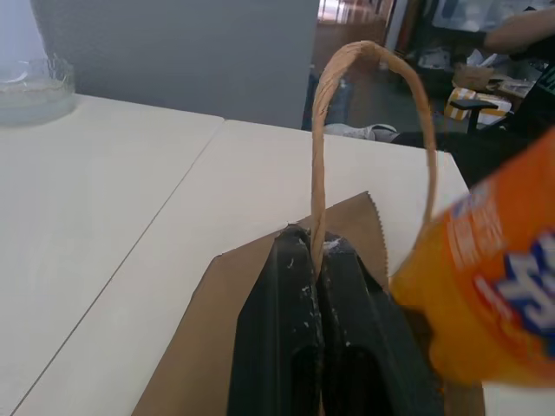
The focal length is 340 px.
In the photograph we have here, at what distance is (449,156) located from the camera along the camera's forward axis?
55.4 cm

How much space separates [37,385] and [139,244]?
14.6 cm

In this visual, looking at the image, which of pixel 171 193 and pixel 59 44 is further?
pixel 59 44

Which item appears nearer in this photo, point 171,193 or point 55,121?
point 171,193

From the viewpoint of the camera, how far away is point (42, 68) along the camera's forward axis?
0.616m

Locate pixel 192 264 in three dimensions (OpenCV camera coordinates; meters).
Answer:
(-0.084, 0.054, 0.335)

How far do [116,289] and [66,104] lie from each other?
42.4cm

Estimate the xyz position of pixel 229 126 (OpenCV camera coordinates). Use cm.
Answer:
(-8.3, -14.3, 59.0)

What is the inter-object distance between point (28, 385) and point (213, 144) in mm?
382

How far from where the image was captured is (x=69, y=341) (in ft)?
0.863

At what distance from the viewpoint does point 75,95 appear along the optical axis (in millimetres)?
645

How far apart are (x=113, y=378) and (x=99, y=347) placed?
3.0 cm

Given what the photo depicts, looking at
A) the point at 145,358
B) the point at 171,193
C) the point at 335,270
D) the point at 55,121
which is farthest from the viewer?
the point at 55,121

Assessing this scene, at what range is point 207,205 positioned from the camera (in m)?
0.413

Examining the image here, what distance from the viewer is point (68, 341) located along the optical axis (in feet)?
0.862

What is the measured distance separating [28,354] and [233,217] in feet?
0.728

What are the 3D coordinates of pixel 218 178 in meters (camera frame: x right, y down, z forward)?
(-0.080, -0.043, 0.461)

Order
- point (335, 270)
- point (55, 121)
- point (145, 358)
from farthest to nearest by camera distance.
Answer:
point (55, 121) > point (145, 358) > point (335, 270)

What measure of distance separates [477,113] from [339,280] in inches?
48.74

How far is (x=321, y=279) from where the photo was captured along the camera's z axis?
2.72 inches

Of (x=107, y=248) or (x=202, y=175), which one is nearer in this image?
(x=107, y=248)

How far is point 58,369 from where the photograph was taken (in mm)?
246

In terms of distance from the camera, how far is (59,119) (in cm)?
56.7
